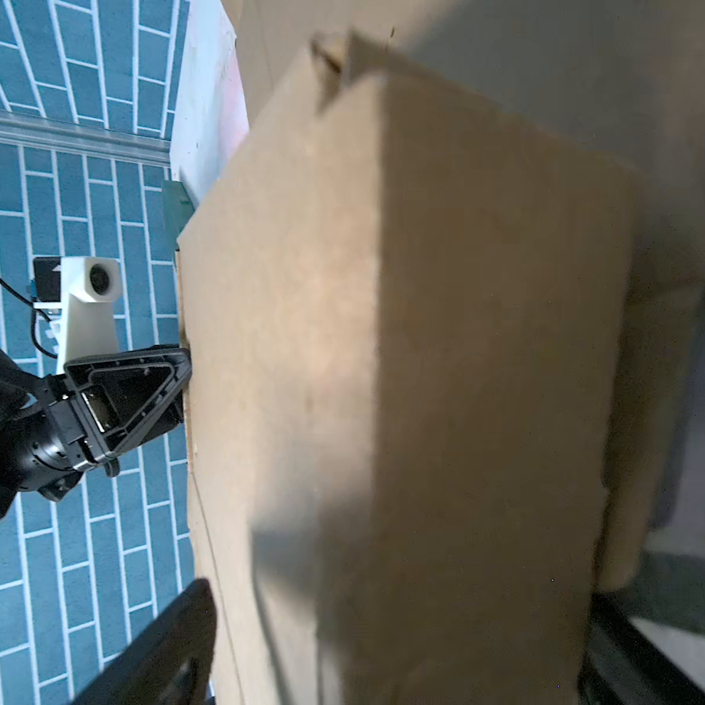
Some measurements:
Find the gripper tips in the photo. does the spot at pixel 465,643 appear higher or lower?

lower

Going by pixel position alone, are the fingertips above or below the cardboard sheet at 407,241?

below

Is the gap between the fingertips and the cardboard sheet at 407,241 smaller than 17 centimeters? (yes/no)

yes

